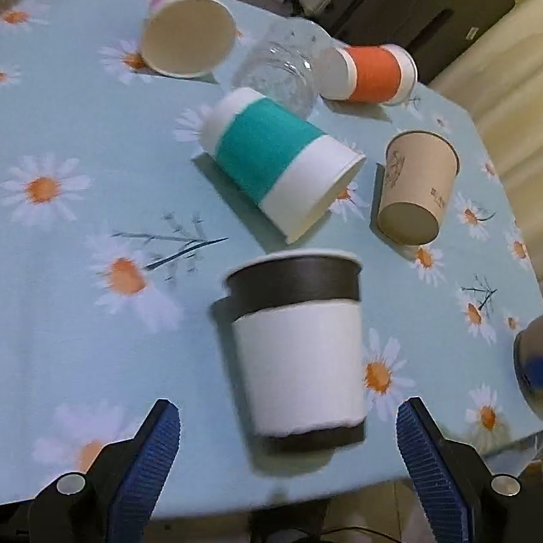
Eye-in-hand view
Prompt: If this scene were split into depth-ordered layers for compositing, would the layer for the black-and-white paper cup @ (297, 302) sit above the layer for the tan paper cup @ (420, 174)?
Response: yes

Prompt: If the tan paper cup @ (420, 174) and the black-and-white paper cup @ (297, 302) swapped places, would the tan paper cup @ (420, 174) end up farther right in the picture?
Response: no

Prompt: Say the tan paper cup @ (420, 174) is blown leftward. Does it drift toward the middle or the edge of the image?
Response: the middle

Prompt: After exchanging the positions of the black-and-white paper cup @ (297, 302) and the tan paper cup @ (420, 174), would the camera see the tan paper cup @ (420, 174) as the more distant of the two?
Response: no

